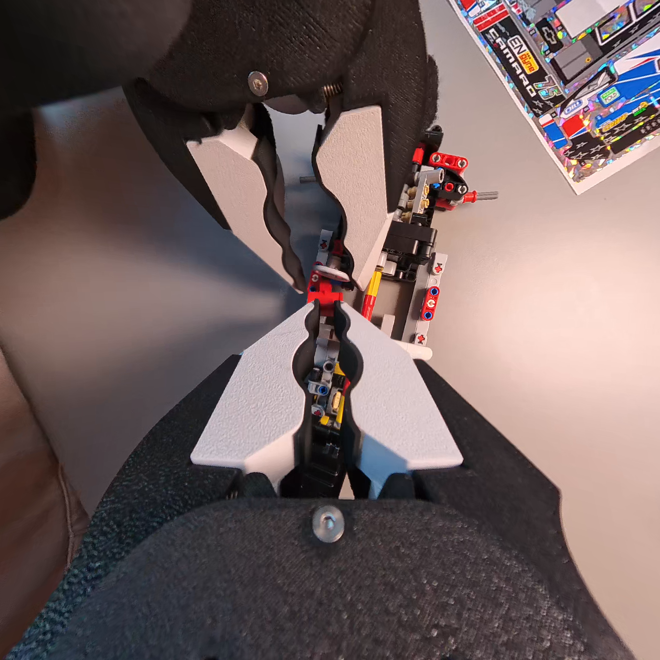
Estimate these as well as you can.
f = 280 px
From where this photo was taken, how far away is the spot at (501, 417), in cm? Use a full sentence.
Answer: Seen from the camera, the spot at (501, 417) lies at a depth of 20 centimeters.
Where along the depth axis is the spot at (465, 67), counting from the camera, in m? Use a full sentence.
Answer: From the viewpoint of this photo, the spot at (465, 67) is 0.20 meters away.
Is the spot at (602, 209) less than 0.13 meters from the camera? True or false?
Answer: false
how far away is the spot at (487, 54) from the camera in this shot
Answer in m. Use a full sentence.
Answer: The spot at (487, 54) is at a depth of 0.20 meters.
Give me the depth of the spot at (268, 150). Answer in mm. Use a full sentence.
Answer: The camera sees the spot at (268, 150) at a depth of 113 millimeters.
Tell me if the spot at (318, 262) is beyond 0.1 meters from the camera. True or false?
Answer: true
